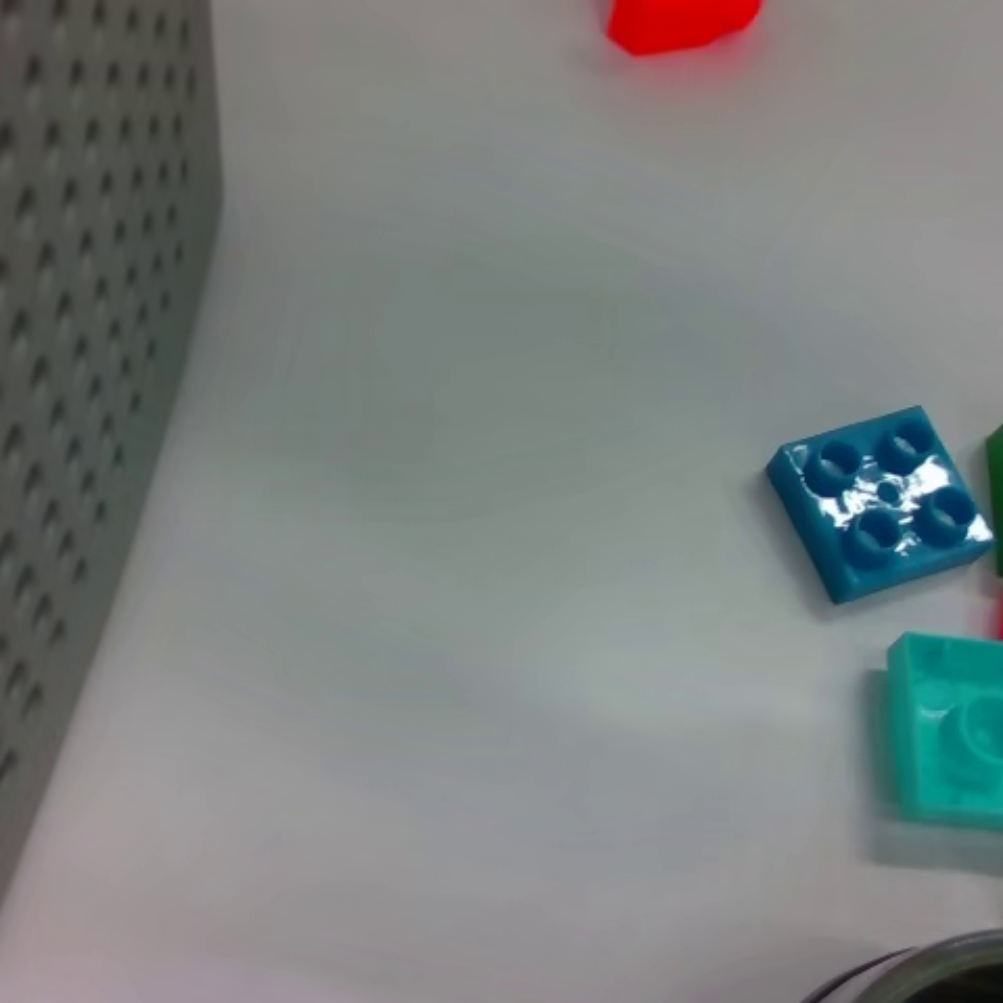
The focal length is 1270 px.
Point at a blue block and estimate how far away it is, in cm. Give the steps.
Pixel: (878, 502)
Endpoints: (803, 540), (953, 465)
Size in pixels = sqrt((953 - 803)**2 + (540 - 465)**2) = 168 px
Physical size ~ 3.3 cm
Distance = focal length * physical size / size in pixels = 1270 * 3.3 / 168 = 24.9 cm
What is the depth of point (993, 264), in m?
0.28
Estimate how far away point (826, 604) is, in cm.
24.2
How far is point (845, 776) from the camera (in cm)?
22.7
